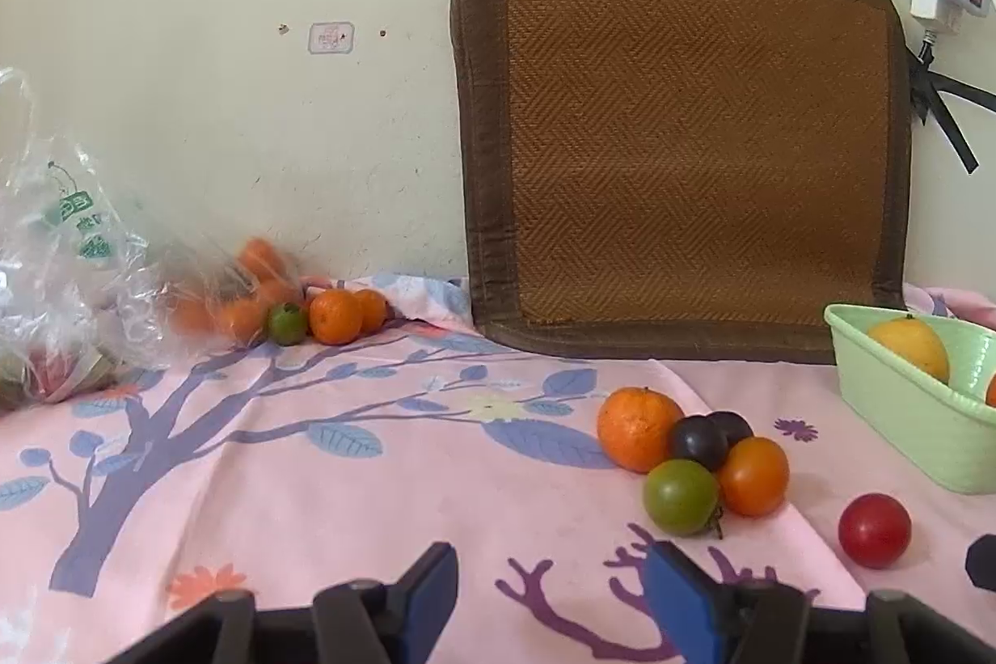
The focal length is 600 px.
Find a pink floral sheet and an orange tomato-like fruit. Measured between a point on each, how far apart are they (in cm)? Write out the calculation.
Pink floral sheet: at (283, 474), depth ≈ 23.2 cm
Orange tomato-like fruit: at (633, 426), depth ≈ 24.6 cm
Gap in the image plane ≈ 14.7 cm
Depth gap = 24.6 − 23.2 = 1.4 cm
Distance = √(gap in the image plane² + depth gap²) = √(14.7² + 1.4²) = 14.8 cm
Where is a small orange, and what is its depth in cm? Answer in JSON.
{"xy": [332, 313], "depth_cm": 36.9}
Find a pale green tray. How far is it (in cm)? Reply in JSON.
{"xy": [974, 448], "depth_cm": 23.6}
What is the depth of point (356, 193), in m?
0.414
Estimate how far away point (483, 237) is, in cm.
43.6
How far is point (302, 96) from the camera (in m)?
0.369
